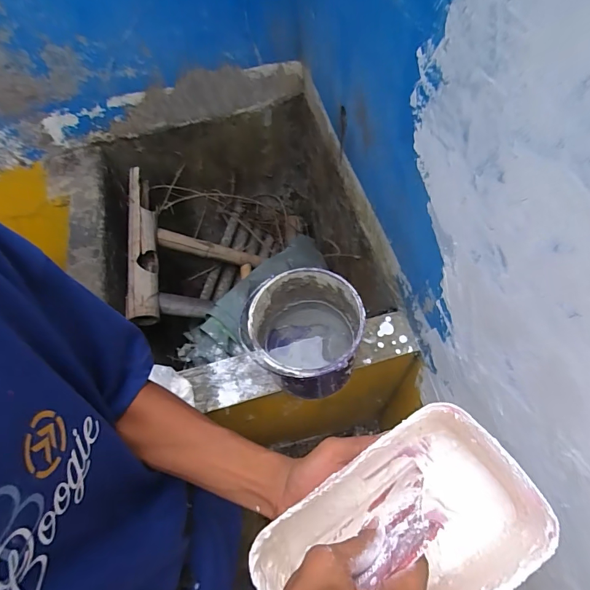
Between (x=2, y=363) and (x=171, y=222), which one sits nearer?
(x=2, y=363)

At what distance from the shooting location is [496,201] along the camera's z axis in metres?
0.421

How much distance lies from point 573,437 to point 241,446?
33.1 cm

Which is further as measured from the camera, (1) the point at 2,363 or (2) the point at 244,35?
(2) the point at 244,35

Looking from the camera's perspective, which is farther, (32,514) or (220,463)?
(220,463)

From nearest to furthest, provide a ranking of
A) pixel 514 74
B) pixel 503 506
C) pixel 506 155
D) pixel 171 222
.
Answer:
1. pixel 503 506
2. pixel 514 74
3. pixel 506 155
4. pixel 171 222

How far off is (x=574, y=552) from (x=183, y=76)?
1.239 metres

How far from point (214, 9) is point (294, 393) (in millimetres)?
943

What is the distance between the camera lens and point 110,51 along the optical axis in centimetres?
98.1

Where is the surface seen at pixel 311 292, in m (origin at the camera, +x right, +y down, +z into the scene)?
(0.031, -0.004, 0.744)

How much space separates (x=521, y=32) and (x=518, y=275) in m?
0.221

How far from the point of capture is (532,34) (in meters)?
0.316

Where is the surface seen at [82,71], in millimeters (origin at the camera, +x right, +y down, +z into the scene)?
(-532, -559, 990)

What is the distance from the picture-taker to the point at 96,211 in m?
1.068

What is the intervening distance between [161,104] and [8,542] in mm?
1156

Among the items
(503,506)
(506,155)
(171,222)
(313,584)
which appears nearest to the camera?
(313,584)

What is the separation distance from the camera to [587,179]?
0.297m

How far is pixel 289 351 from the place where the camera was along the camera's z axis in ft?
2.596

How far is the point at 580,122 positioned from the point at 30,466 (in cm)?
43.9

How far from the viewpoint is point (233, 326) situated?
3.602ft

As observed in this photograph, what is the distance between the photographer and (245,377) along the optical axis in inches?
31.50

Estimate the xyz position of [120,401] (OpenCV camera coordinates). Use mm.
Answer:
(-166, 101, 377)

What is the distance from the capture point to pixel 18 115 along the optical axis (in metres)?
1.066
